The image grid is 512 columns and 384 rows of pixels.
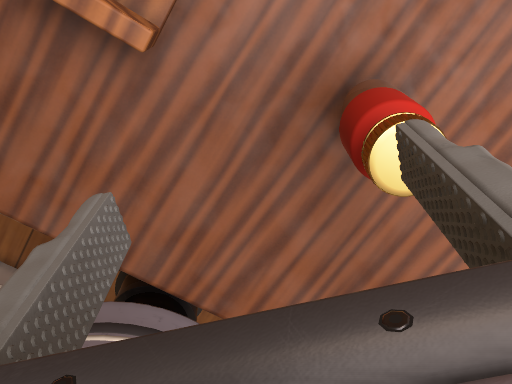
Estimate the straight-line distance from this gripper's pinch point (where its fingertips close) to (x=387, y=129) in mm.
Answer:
131

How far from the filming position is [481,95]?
0.44 metres

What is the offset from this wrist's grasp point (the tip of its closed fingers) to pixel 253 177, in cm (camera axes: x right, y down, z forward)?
(-0.3, -1.2, 28.2)

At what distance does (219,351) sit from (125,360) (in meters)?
0.01

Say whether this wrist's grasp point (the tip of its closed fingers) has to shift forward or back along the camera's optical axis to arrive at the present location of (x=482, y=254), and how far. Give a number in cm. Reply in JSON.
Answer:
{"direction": "back", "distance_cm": 7.1}

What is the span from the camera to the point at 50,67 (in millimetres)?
423

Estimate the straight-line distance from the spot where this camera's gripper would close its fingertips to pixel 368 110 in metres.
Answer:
0.16

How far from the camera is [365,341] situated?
6.4 cm

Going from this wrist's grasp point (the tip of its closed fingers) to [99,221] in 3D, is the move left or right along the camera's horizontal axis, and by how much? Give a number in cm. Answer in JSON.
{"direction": "left", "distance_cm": 5.6}

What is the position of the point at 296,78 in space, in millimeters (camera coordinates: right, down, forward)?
(37, -103, 430)

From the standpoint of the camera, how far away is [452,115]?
445mm

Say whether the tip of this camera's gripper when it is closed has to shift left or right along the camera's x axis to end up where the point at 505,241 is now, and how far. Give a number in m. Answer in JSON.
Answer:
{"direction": "right", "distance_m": 0.052}

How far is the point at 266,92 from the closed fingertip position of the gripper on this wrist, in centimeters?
26.4

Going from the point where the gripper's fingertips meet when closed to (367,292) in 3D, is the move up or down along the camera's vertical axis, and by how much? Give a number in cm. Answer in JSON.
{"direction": "down", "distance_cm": 1.8}

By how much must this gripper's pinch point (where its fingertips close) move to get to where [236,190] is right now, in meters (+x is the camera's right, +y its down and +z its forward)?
(-0.020, 0.001, 0.287)

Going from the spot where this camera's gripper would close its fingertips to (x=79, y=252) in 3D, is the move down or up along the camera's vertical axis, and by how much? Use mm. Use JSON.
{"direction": "down", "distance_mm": 21}

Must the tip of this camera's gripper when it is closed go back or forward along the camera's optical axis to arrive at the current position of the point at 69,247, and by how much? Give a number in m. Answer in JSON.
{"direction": "back", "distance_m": 0.040}

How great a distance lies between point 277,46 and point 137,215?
0.22m

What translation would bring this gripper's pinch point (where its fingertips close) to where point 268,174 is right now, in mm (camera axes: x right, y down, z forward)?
(12, -15, 281)

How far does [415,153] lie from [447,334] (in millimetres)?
102
